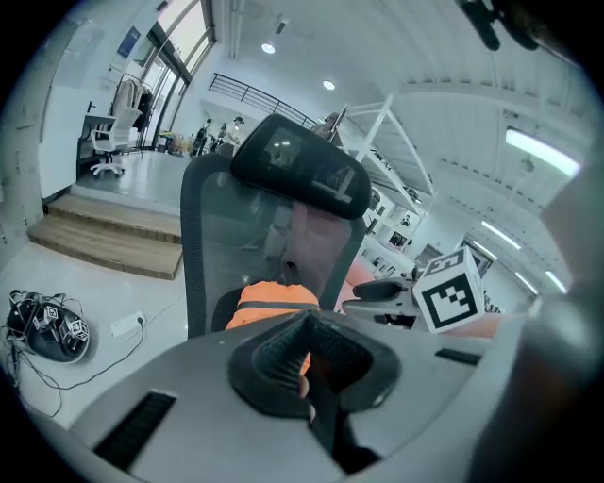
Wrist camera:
the point at 306,137 to the point at 309,187 dist (metres)	0.119
distance from camera to the point at 309,187 (metres)	0.336
closer one (the point at 360,196, the point at 261,164)	point at 261,164
lens-to-point at 260,236 distance (metres)	0.335
